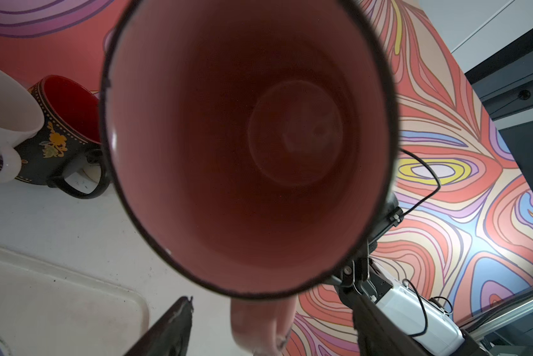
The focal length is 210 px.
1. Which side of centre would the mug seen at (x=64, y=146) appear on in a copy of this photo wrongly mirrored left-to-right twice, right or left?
Left
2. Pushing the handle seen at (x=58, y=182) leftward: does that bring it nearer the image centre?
No
